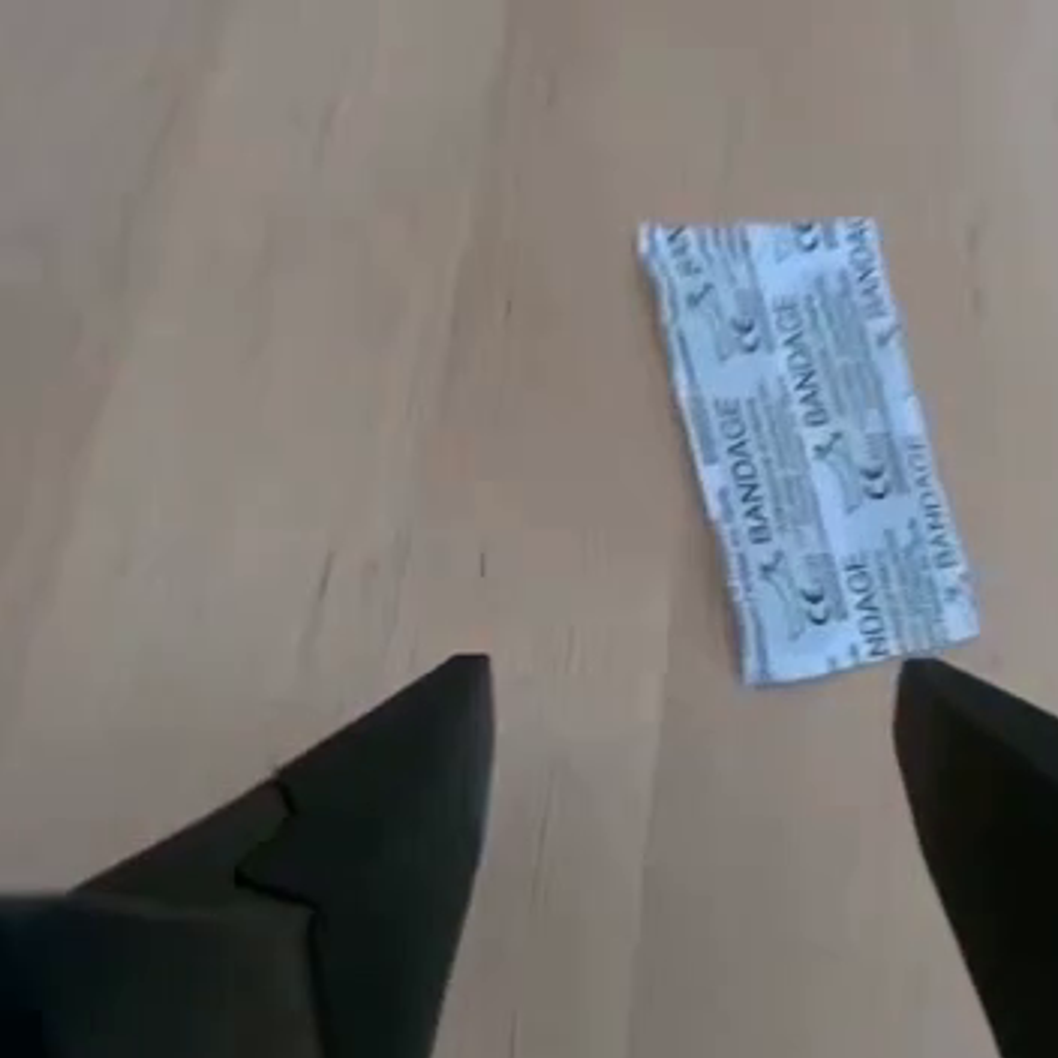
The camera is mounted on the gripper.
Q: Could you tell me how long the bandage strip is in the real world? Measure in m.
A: Around 0.091 m long.
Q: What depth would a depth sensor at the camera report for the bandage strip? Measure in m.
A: Roughly 0.191 m from the viewpoint.
